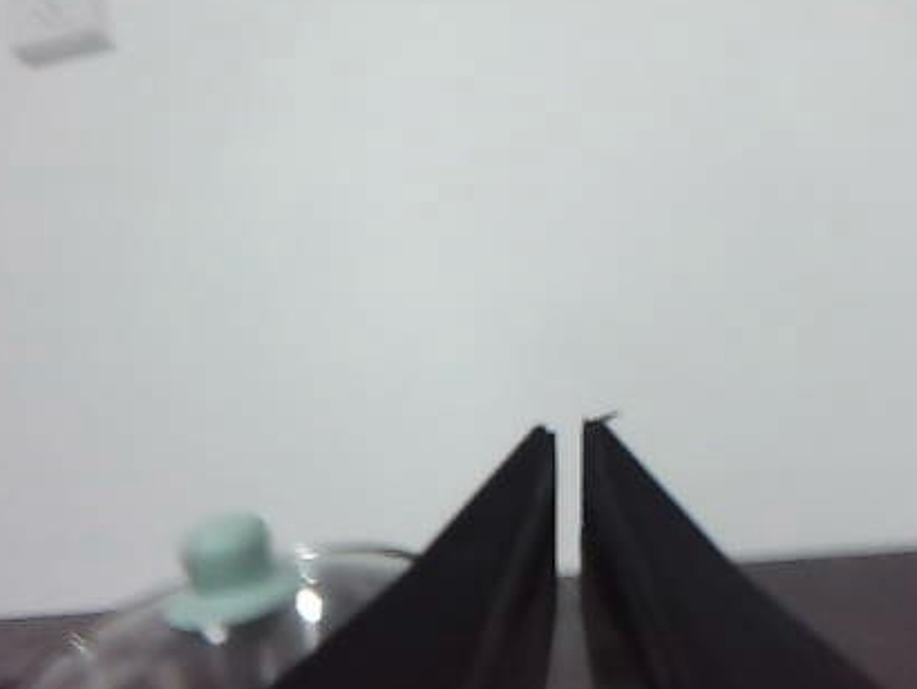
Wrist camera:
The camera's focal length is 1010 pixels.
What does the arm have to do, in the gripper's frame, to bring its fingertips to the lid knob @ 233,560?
119 millimetres to the left, 174 millimetres down, 190 millimetres forward.
